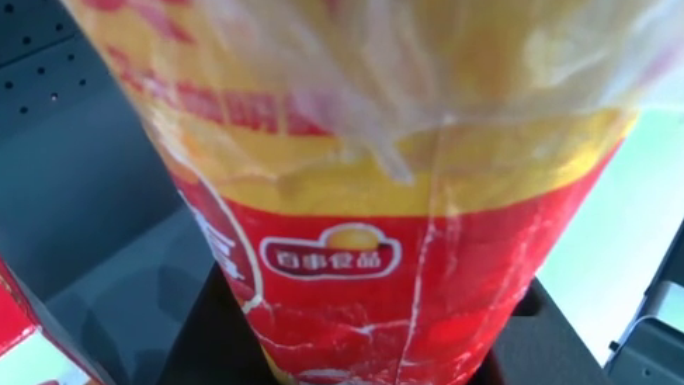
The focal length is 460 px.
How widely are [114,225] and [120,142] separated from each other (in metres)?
0.08

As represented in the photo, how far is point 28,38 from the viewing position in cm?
32.3

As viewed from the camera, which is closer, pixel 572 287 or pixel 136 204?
pixel 136 204

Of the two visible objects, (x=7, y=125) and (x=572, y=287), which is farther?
(x=572, y=287)

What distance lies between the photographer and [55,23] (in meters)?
0.33

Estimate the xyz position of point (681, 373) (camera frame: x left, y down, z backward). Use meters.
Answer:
(-0.305, 0.163, -0.422)

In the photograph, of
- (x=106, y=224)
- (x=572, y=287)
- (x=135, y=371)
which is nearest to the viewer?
(x=135, y=371)

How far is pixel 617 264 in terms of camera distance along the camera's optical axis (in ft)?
1.69

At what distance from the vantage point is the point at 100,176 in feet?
1.09

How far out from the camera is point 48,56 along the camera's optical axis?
338 millimetres

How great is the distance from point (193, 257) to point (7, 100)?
7.55 inches

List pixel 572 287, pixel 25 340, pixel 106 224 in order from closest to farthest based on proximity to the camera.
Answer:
pixel 25 340, pixel 106 224, pixel 572 287

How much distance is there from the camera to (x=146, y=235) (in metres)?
0.30

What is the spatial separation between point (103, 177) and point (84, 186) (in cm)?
1.4

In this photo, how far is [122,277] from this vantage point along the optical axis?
27.9 centimetres

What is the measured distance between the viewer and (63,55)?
0.35 m

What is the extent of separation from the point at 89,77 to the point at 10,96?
6.1cm

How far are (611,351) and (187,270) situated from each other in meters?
0.41

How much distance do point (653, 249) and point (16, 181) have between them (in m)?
0.63

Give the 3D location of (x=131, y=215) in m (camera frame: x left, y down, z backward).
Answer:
(0.146, 0.016, -0.310)

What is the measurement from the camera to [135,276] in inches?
11.02

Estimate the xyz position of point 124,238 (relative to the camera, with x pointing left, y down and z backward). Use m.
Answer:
(0.145, 0.031, -0.298)
